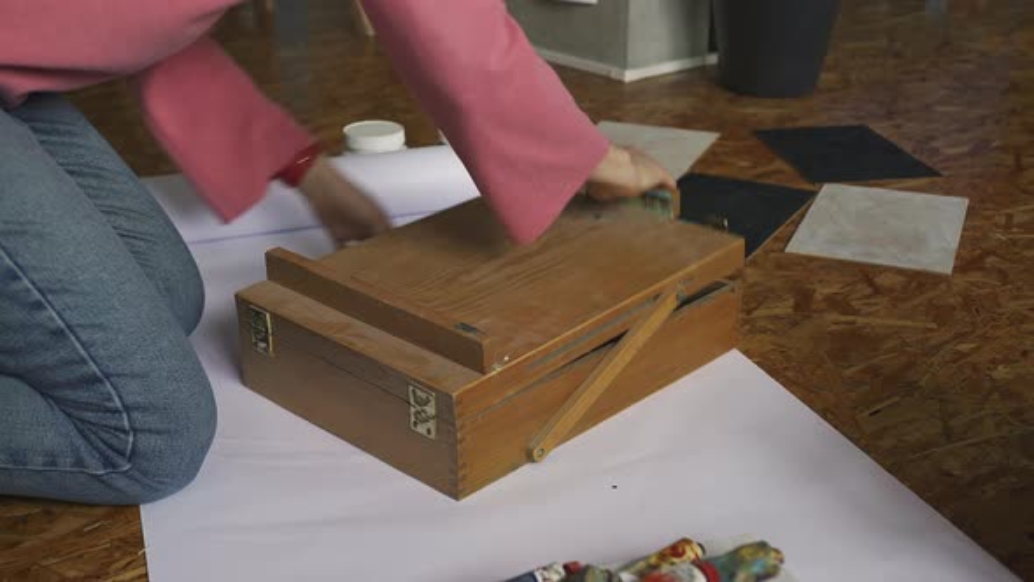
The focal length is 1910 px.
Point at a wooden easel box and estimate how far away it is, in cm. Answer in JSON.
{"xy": [482, 330], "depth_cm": 174.7}
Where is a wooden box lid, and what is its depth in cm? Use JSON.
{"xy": [505, 277], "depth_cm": 185.3}
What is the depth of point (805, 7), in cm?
298.5
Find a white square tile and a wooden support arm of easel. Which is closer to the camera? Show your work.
White square tile: pixel (882, 228), depth ≈ 234.2 cm
Wooden support arm of easel: pixel (601, 377), depth ≈ 180.7 cm
Compare the depths: 180.7 < 234.2
Closer to the camera: wooden support arm of easel
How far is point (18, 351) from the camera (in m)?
1.672
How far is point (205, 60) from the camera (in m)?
1.872
